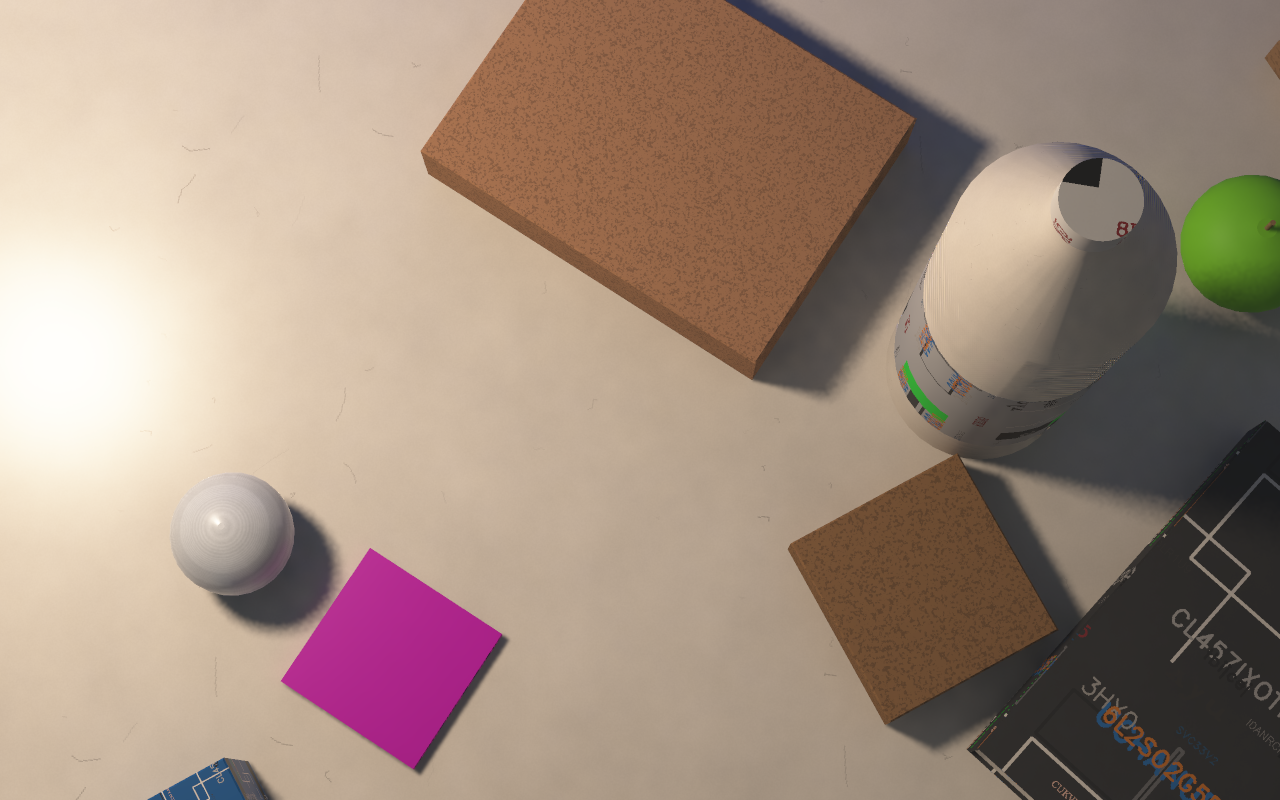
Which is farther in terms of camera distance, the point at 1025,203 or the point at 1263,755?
the point at 1263,755

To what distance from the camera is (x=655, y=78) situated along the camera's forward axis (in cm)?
110.9

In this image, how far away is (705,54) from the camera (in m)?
1.111

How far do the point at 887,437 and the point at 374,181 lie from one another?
27.7cm

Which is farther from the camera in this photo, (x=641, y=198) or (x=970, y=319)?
(x=641, y=198)

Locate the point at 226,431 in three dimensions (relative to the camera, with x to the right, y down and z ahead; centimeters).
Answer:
(-19.7, 1.5, 112.2)

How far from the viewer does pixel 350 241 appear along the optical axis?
1.138 meters

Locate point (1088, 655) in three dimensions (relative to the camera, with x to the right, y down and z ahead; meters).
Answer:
(0.204, 0.116, 1.069)

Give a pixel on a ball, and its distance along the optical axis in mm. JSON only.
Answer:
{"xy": [232, 533], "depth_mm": 1057}

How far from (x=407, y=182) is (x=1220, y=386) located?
15.88 inches

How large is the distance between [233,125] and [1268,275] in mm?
498

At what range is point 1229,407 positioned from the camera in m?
1.123

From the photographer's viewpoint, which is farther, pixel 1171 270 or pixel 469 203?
pixel 469 203

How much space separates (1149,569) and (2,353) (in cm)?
55.1

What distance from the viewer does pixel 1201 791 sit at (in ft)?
3.470

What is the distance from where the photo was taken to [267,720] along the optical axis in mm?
1098

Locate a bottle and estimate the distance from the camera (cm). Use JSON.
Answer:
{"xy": [1029, 298], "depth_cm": 86.7}

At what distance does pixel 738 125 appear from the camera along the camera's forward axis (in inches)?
43.51

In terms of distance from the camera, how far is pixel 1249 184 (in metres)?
1.089
